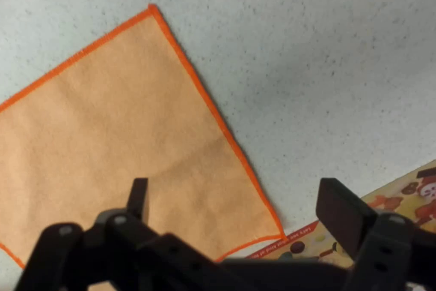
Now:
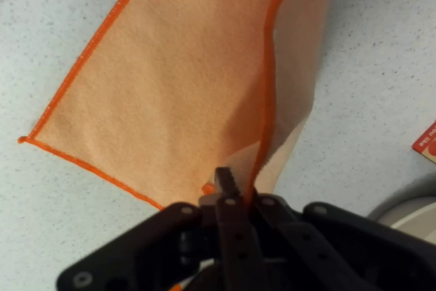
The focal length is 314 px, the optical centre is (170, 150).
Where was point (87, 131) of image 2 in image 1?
out of view
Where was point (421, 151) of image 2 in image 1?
hidden
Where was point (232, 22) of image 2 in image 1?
[94, 144]
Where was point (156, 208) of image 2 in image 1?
[8, 255]
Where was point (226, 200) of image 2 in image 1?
on the gripper
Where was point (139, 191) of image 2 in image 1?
out of view
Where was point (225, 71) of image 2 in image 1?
[84, 173]
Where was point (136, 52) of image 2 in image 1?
[16, 138]
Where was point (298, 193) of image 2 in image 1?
hidden
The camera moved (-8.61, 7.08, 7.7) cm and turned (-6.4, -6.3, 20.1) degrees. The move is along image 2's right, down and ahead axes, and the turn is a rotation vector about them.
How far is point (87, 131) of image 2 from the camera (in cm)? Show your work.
Match in image 1: out of view, so can't triangulate
Estimated depth: about 25.5 cm
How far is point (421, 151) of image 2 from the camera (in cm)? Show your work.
Match in image 1: hidden, so can't triangulate
Estimated depth: about 30.1 cm
